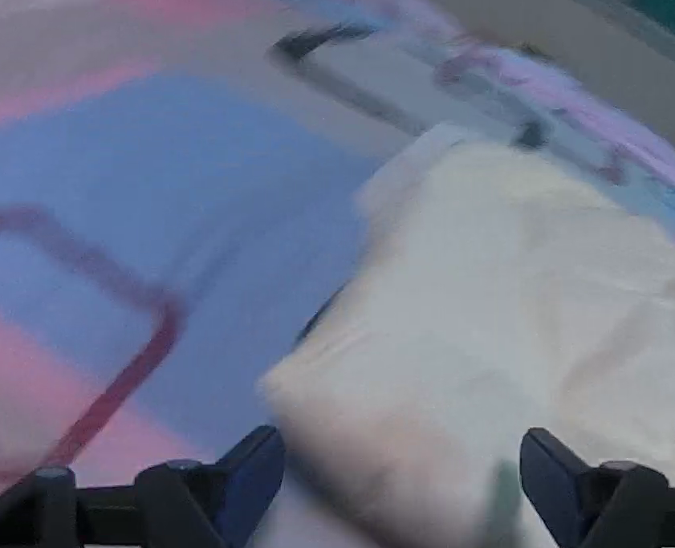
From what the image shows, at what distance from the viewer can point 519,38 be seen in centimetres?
183.0

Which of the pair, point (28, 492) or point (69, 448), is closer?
point (28, 492)

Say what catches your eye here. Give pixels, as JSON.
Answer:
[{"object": "large cream cloth", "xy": [622, 330]}]

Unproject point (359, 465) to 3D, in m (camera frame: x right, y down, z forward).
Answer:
(0.005, 0.050, 0.150)

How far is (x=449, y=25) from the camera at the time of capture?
3.922 ft

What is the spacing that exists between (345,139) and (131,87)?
140 millimetres

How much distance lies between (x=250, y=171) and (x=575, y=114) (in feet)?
2.326

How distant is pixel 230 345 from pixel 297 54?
343 mm

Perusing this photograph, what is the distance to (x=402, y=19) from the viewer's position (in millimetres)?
1127

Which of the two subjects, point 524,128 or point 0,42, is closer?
point 0,42

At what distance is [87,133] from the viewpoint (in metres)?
0.261

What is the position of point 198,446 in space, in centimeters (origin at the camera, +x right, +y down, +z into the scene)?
(-4.1, 4.8, 16.2)

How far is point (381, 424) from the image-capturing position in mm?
154

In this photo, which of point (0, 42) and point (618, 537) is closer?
point (618, 537)

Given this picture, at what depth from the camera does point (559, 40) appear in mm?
1802

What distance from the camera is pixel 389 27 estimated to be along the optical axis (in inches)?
27.91

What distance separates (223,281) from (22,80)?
169 mm

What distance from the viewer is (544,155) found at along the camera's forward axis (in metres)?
0.595
